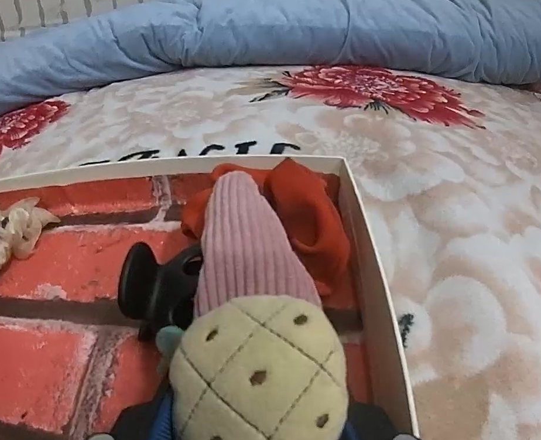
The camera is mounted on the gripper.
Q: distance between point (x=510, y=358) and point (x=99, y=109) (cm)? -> 51.9 centimeters.
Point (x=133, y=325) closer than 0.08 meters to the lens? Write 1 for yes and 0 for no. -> 0
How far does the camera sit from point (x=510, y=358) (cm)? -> 13.1 centimeters.
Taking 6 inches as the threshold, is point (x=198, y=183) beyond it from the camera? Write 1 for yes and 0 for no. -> 1
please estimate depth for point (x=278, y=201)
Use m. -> 0.162 meters.
